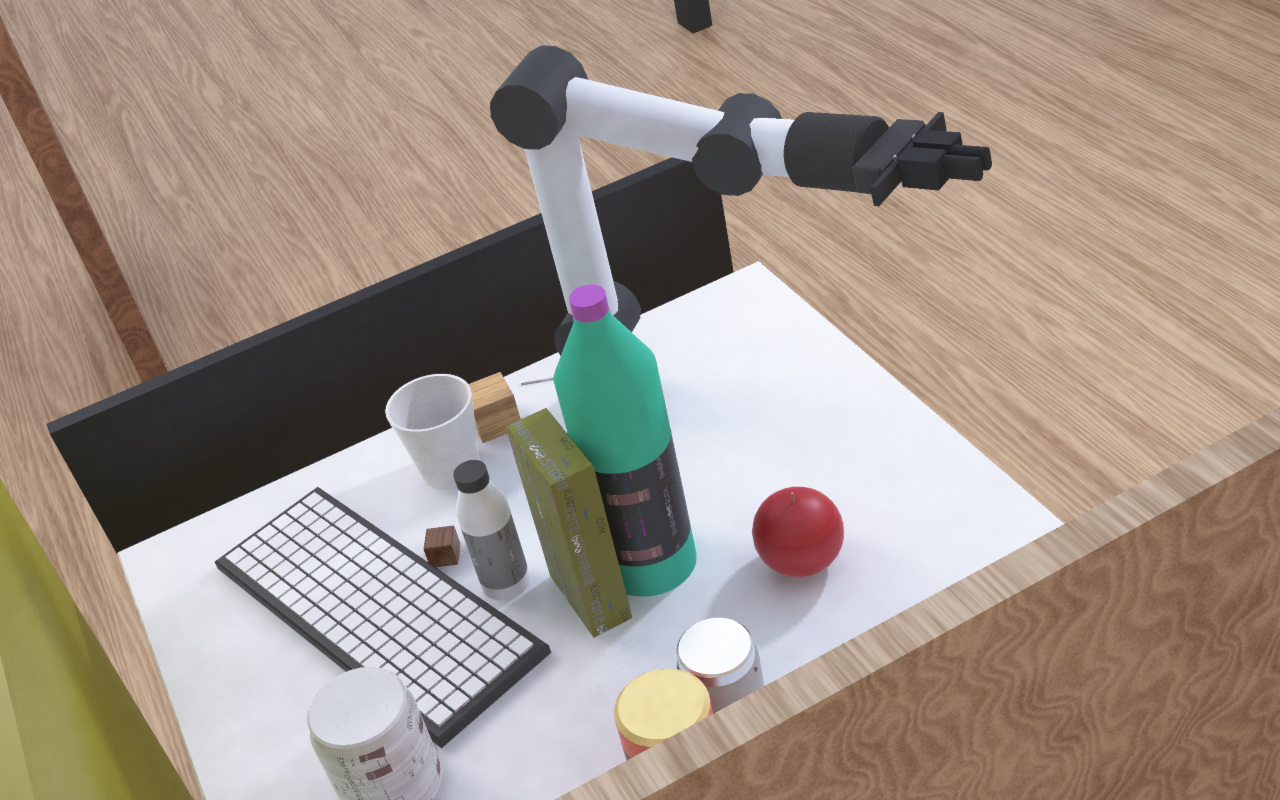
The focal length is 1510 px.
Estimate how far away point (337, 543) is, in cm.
148.2
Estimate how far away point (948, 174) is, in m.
1.26
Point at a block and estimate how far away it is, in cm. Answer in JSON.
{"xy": [493, 407], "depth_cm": 156.6}
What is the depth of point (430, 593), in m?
1.41
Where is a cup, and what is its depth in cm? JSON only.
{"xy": [429, 411], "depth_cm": 155.9}
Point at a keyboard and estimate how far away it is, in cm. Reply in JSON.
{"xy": [383, 610], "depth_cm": 140.2}
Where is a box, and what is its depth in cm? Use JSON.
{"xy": [570, 520], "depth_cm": 126.5}
